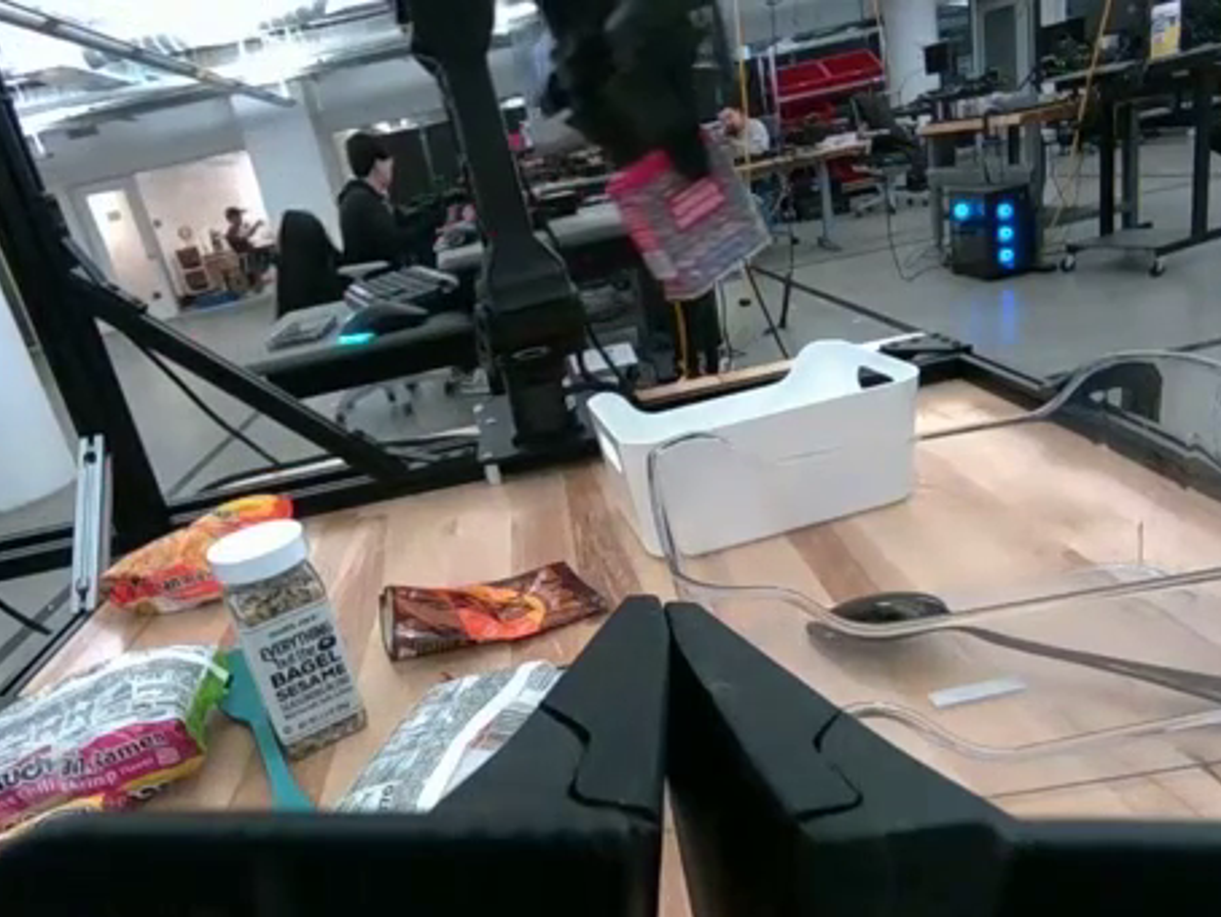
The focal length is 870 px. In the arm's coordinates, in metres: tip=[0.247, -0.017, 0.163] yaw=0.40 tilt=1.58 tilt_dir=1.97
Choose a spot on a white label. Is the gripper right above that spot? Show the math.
White label: pixel (294, 646)
Where the gripper would land: below the image
Error right in the image ≈ -0.178 m
Error up in the image ≈ 0.270 m
Image right, in the arm's axes = (cos(yaw), sin(yaw)) = (cos(0.40), sin(0.40)) = (0.921, 0.389)
Image up, in the arm's axes = (-sin(yaw), cos(yaw)) = (-0.389, 0.921)
Move = error right · image right + error up · image up = -0.178 · (0.921, 0.389) + 0.270 · (-0.389, 0.921) = (-0.269, 0.179) m
New position = tip + move = (0.247, -0.017) + (-0.269, 0.179) = (-0.022, 0.162) m
Distance to move = √((-0.269)² + 0.179²) = 0.323 m
Lined up (within 0.02 m)? 0.323 ≥ 0.02, so no
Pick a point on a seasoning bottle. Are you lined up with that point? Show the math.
Seasoning bottle: pixel (264, 568)
Where the gripper would land: below the image
Error right in the image ≈ -0.176 m
Error up in the image ≈ 0.264 m
Image right, in the arm's axes = (cos(yaw), sin(yaw)) = (cos(0.40), sin(0.40)) = (0.921, 0.389)
Image up, in the arm's axes = (-sin(yaw), cos(yaw)) = (-0.389, 0.921)
Move = error right · image right + error up · image up = -0.176 · (0.921, 0.389) + 0.264 · (-0.389, 0.921) = (-0.265, 0.175) m
New position = tip + move = (0.247, -0.017) + (-0.265, 0.175) = (-0.018, 0.158) m
Distance to move = √((-0.265)² + 0.175²) = 0.318 m
Lined up (within 0.02 m)? 0.318 ≥ 0.02, so no
